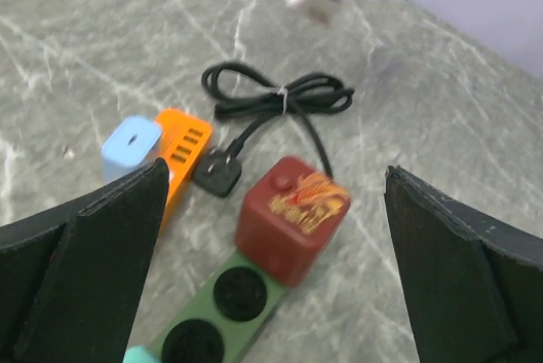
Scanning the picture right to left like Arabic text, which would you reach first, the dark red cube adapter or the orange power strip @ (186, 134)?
the dark red cube adapter

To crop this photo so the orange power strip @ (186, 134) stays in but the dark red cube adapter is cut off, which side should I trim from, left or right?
right

